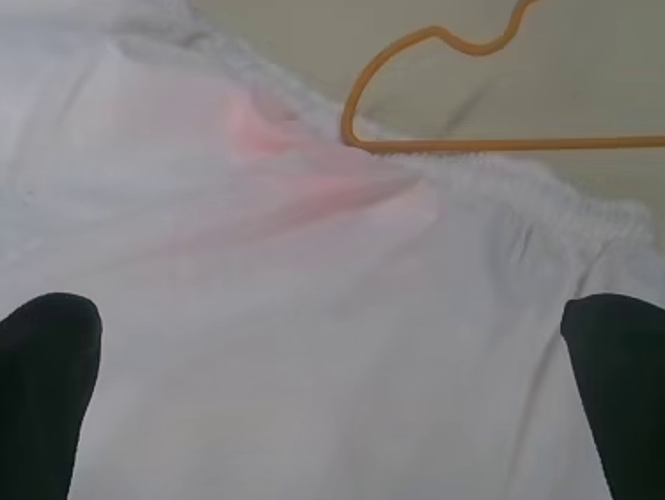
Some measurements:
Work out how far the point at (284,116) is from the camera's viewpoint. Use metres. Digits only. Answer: 0.289
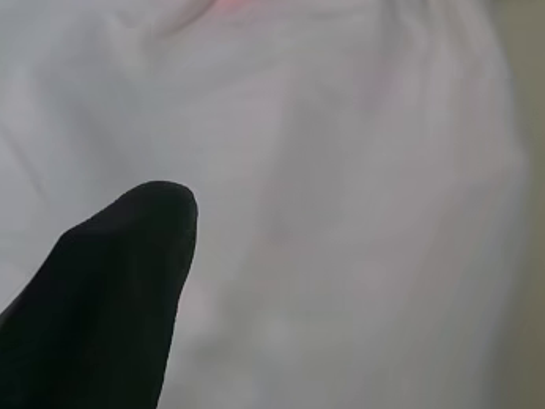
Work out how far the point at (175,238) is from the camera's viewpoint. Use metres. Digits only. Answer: 0.092
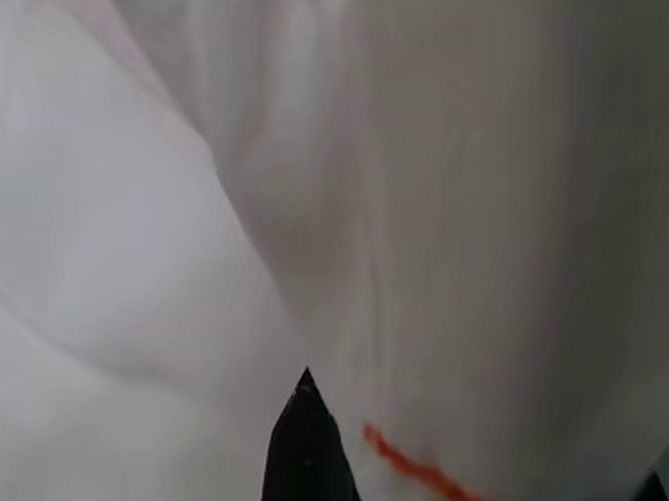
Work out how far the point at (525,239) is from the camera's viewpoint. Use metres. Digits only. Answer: 0.068
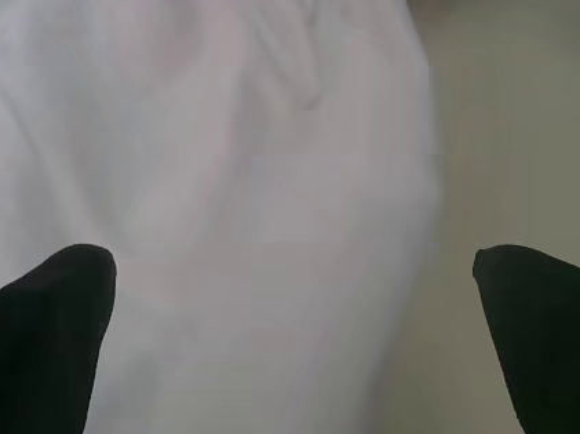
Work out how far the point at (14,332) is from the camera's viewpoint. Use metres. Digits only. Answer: 0.065
